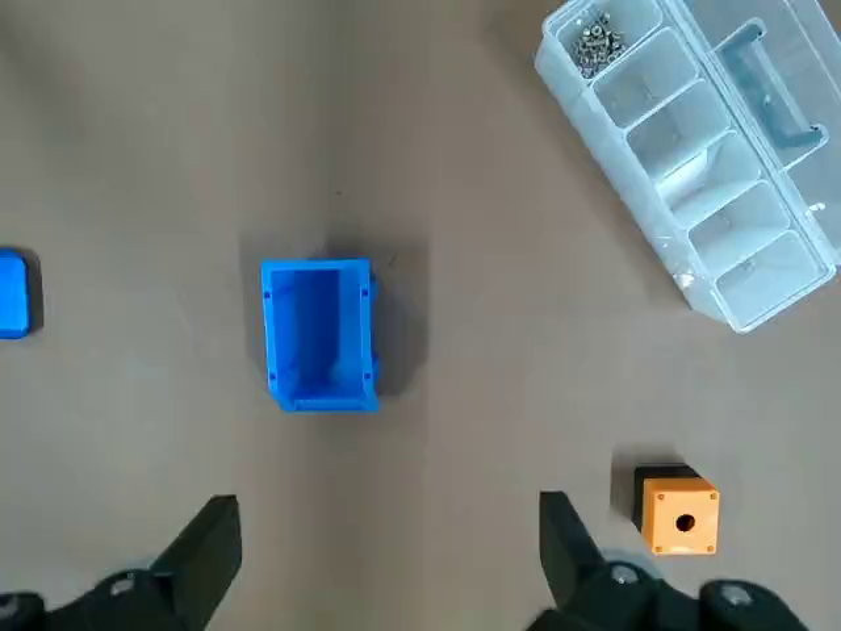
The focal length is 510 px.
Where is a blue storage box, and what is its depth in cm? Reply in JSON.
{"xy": [317, 301], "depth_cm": 60.7}
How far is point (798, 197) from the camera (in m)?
0.474
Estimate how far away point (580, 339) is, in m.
0.602
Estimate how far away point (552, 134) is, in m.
0.568
